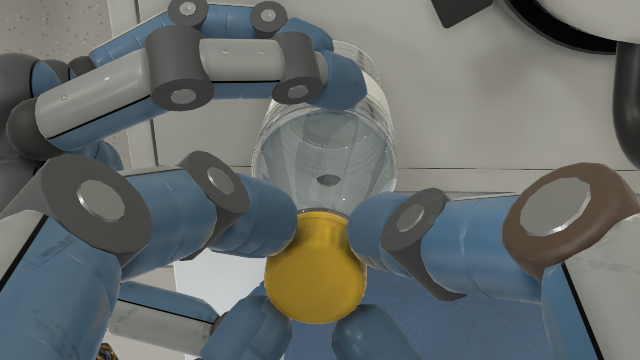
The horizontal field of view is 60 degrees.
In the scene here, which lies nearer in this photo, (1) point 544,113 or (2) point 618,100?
(2) point 618,100

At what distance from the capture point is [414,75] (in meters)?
0.356

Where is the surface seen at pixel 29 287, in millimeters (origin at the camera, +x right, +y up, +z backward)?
(-38, -14, -71)

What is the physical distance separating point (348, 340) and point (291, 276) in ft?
0.086

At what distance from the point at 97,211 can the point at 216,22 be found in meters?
0.211

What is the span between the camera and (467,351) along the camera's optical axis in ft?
1.682

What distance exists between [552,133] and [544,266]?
31.2 centimetres

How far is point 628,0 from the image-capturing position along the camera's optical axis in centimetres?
21.6

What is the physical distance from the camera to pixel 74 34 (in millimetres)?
1137

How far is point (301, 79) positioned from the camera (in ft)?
0.641

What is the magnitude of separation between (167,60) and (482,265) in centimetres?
12.3

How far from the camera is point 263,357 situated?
16.3cm

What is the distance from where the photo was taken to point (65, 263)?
78mm

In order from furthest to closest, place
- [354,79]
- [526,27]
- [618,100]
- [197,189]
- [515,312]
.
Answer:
1. [515,312]
2. [526,27]
3. [618,100]
4. [354,79]
5. [197,189]

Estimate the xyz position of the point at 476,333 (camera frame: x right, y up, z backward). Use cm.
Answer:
(14.3, -14.0, -50.4)

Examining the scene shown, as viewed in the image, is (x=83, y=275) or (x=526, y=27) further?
(x=526, y=27)

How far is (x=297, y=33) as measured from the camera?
0.201m

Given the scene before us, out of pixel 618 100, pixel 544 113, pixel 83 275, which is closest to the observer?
pixel 83 275

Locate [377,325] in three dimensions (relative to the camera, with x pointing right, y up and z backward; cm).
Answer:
(1.7, -4.4, -16.5)

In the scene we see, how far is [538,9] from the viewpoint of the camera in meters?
0.325

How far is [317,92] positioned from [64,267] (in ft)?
0.464

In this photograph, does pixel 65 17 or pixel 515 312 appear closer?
pixel 515 312
